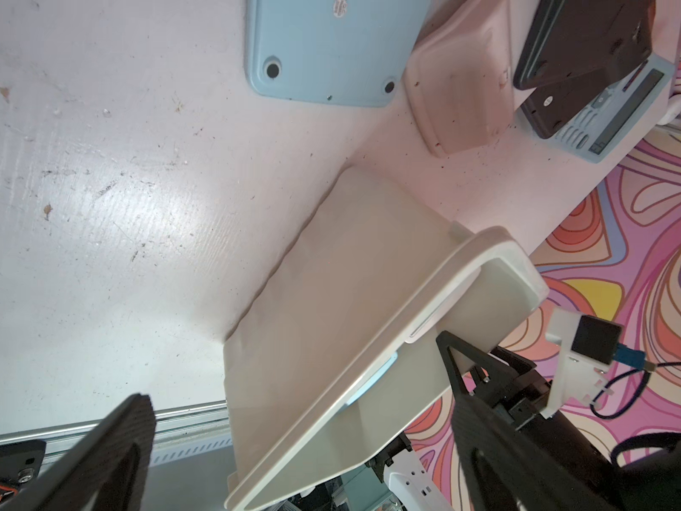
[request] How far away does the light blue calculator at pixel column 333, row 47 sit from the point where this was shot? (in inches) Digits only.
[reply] 7.0
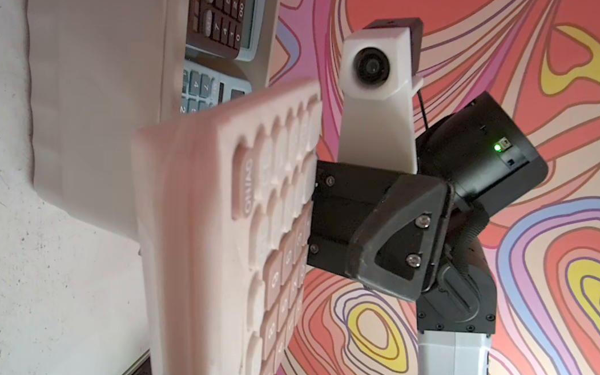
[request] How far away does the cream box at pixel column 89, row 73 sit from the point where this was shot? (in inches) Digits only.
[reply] 9.7
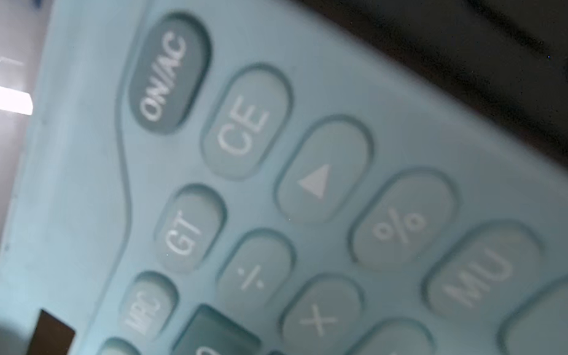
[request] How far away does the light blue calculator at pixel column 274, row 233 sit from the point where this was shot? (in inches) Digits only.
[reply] 2.7
